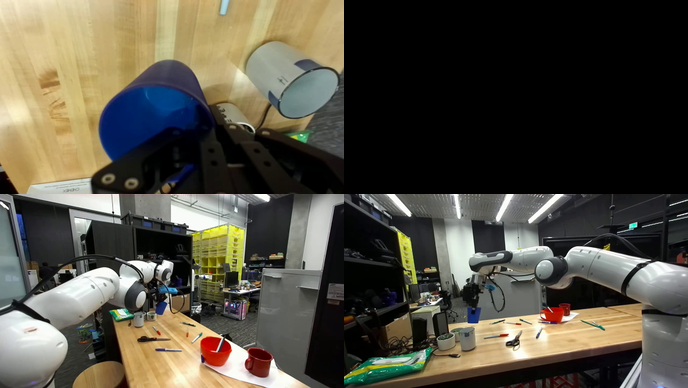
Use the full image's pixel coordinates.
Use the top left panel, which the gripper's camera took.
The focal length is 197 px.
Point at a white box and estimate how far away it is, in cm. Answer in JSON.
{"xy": [62, 185], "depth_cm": 40.7}
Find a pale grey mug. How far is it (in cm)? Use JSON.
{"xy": [282, 70], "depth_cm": 23.7}
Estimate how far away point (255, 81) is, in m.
0.28
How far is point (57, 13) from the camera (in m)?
0.23
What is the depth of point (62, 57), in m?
0.26
